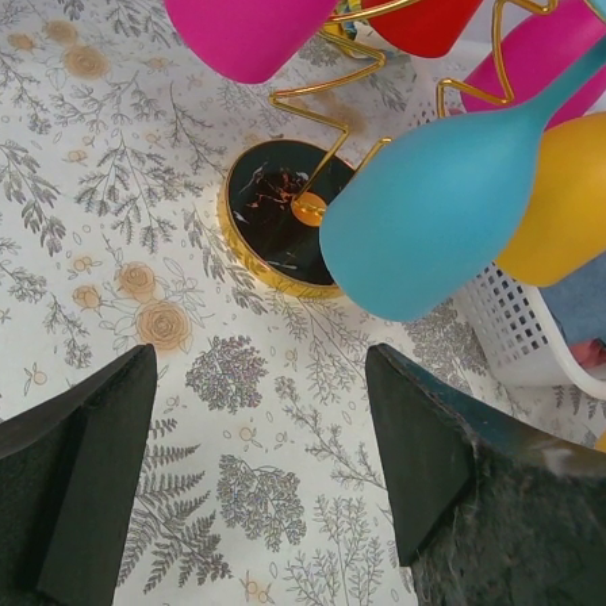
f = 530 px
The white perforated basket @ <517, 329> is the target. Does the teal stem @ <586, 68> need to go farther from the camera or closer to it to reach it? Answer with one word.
farther
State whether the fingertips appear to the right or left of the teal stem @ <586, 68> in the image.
left
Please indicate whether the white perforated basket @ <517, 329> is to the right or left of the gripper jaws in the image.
right
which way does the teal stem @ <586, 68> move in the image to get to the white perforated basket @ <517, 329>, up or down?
down
